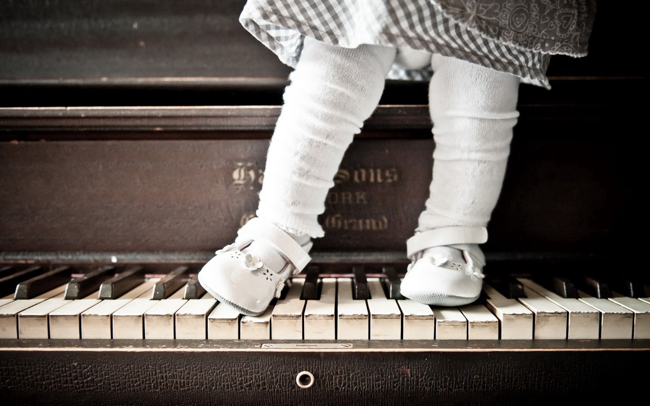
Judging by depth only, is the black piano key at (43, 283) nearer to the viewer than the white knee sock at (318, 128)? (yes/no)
No
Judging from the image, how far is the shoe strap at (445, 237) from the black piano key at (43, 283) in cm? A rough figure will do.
34
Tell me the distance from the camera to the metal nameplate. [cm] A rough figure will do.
31
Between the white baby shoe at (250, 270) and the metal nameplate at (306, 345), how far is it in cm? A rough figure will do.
7
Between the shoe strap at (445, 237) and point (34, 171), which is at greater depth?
point (34, 171)
